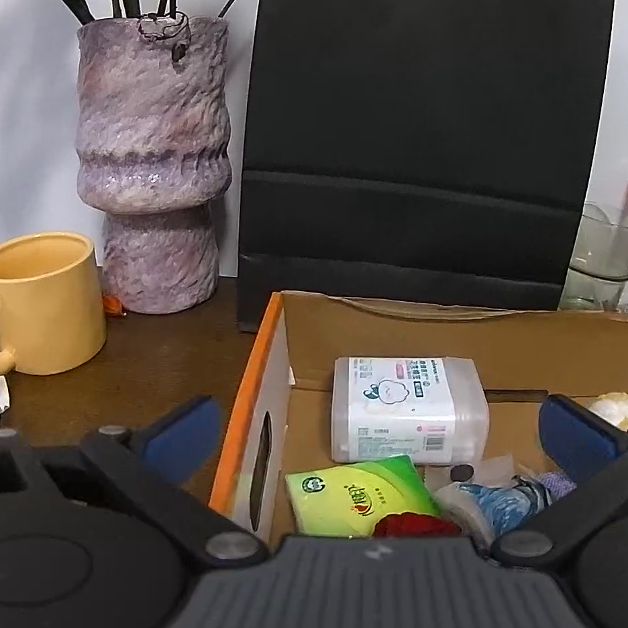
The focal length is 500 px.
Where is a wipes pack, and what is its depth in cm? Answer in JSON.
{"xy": [407, 407], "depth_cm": 25.3}
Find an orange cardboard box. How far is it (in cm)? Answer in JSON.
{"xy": [249, 384], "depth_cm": 21.2}
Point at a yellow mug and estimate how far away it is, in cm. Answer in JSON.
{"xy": [39, 302], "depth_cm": 27.7}
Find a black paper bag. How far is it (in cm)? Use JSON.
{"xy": [424, 127], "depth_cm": 33.9}
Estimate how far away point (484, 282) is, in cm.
38.0
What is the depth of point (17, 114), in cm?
42.1
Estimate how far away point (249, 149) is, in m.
0.339
